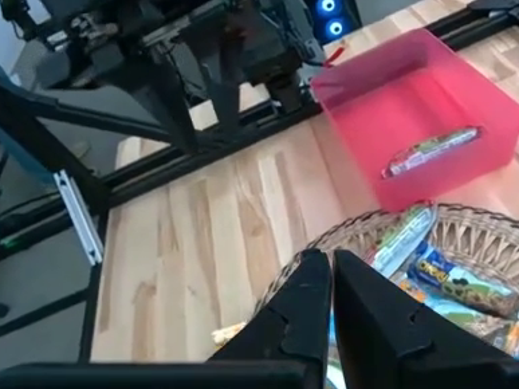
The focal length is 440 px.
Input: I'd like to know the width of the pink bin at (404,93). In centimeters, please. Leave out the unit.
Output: 20.5
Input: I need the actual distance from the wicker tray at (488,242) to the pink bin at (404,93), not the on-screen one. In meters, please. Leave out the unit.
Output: 0.290
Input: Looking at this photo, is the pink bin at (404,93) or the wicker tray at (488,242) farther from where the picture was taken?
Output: pink bin
